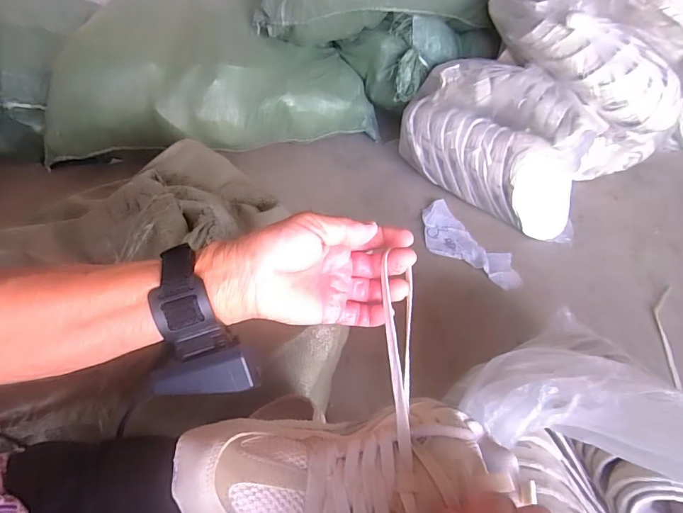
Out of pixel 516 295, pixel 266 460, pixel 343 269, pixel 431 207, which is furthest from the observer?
pixel 431 207

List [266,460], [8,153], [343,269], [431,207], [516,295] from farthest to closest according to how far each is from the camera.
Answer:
[8,153]
[431,207]
[516,295]
[343,269]
[266,460]

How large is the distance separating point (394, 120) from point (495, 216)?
0.624 m

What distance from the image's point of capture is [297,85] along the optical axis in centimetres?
116.6

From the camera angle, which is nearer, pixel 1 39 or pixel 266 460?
pixel 266 460

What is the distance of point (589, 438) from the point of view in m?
0.453

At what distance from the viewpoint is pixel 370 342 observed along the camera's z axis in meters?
0.813

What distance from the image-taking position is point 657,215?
103.7cm

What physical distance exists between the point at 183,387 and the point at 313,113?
3.379ft

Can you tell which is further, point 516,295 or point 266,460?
point 516,295

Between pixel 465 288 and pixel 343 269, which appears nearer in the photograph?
pixel 343 269

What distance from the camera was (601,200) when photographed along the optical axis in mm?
1080

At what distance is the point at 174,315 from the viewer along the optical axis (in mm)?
268

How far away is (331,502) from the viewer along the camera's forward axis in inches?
10.10

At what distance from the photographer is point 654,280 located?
2.996ft

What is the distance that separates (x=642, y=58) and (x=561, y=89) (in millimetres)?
146

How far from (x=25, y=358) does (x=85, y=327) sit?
0.036m

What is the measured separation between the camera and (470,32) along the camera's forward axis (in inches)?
48.12

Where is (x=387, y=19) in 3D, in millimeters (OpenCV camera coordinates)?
(128, -665, 1195)

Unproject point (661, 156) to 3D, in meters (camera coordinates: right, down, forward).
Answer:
(0.902, -0.283, 1.201)

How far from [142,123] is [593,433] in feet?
3.838

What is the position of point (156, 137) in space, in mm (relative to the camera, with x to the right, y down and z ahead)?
(-494, -320, 1141)

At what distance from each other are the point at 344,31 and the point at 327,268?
106.9cm
